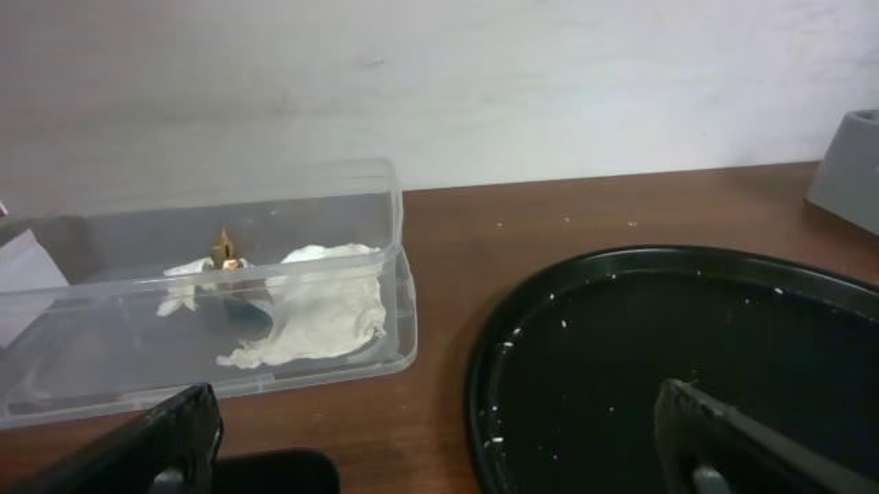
the small black tray at 751,323 depth along approach from fingertips (centimetres): 22.2
the small black tray at 751,323 left/right of gripper: right
